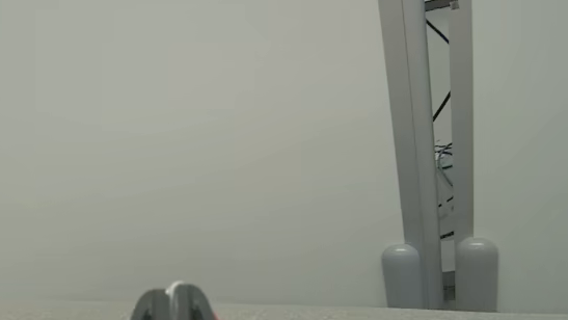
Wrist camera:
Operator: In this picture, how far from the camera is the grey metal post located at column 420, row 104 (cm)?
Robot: about 52.5 cm
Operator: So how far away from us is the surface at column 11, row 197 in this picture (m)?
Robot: about 0.715 m
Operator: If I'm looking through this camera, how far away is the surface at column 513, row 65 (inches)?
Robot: about 19.7 in
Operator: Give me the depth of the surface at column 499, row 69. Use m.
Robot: about 0.503 m
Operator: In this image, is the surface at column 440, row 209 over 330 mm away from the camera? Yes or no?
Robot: yes
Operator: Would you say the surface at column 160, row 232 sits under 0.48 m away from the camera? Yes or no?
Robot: no
